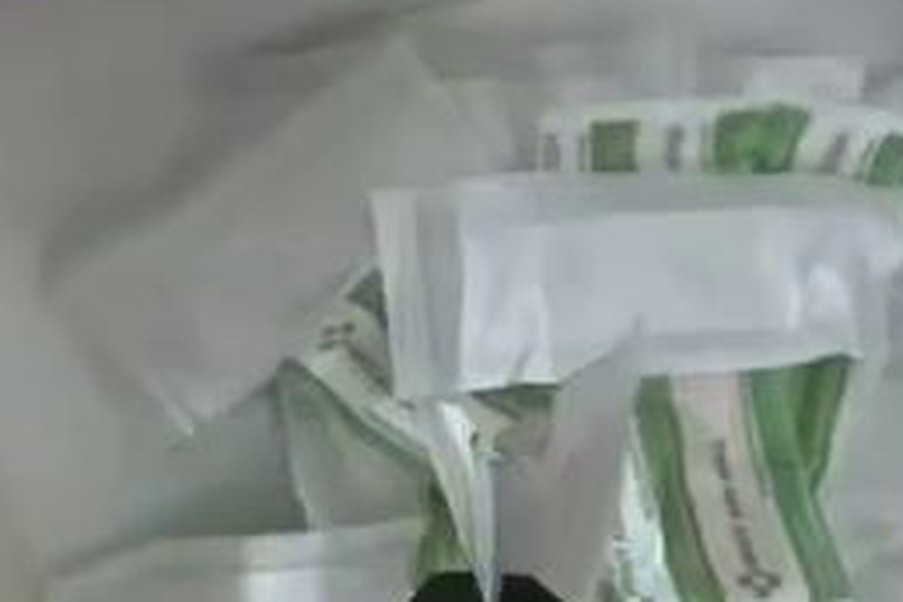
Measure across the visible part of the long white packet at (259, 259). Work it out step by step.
Actual span ≈ 7.2 cm
Edges: (114, 362), (463, 116)
Span in pixels = sqrt((463 - 114)^2 + (362 - 116)^2) = 427 px
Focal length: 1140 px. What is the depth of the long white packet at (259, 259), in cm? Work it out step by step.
Depth = focal length * actual span / span in pixels = 1140 * 7.2 / 427 = 19.2 cm
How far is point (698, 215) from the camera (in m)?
0.176
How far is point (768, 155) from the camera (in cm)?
18.2
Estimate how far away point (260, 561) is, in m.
0.197
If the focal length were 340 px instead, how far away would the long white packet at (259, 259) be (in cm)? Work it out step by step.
Depth = focal length * actual span / span in pixels = 340 * 7.2 / 427 = 5.7 cm
